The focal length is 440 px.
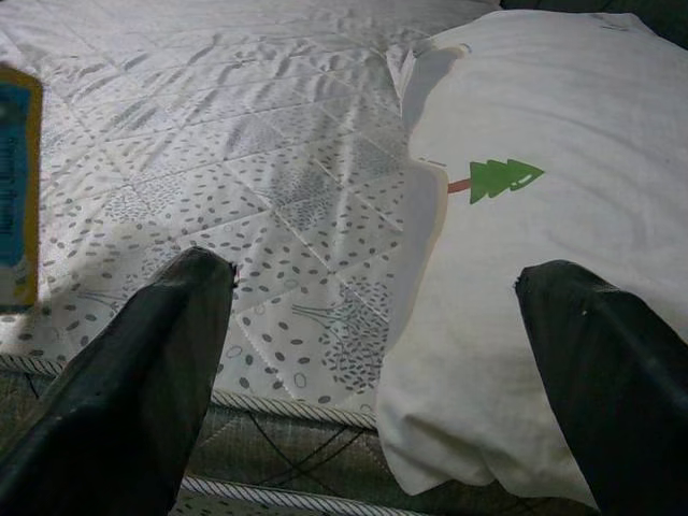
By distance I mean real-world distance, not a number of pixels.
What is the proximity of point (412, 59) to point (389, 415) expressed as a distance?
19.00 inches

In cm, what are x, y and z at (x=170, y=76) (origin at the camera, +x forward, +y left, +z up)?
(67.1, 26.2, 27.3)

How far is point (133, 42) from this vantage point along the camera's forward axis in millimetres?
773

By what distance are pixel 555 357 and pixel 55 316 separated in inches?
13.41

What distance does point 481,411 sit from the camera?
9.07 inches

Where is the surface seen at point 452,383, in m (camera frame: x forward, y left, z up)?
(0.237, -0.059, -0.069)

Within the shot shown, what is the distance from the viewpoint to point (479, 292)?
0.788 ft

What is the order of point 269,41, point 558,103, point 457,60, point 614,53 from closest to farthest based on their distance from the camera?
point 558,103 < point 614,53 < point 457,60 < point 269,41

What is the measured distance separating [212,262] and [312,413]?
217 millimetres

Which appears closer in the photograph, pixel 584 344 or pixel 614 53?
pixel 584 344

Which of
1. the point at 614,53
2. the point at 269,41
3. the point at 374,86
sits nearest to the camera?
the point at 614,53

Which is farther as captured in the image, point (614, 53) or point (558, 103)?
point (614, 53)

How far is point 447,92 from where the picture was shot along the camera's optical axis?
1.281 feet

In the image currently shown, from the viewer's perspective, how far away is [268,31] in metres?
0.895

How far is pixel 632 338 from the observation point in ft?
0.222

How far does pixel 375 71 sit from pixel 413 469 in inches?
27.33

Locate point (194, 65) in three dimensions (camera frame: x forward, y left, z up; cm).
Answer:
(71.8, 24.2, 31.2)

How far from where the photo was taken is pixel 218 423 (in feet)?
0.934

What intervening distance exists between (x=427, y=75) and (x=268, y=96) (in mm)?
265

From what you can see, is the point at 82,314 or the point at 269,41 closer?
the point at 82,314

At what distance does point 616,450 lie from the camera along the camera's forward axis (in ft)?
0.232

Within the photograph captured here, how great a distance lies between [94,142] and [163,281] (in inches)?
20.19

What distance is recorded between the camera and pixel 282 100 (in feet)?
2.121
